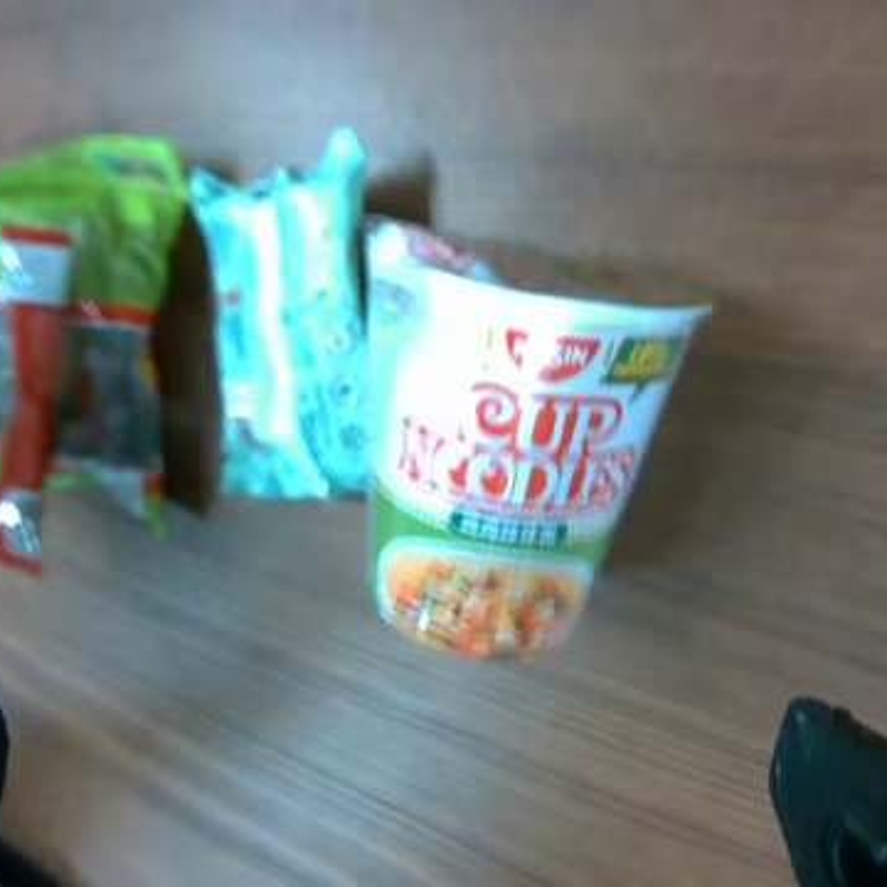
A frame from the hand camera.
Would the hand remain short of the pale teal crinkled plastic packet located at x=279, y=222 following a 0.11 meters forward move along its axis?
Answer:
Yes
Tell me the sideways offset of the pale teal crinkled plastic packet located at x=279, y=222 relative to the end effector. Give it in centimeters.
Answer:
Left 4.0 centimeters
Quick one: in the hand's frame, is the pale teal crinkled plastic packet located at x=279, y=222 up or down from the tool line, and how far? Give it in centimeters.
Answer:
Up 2.4 centimeters
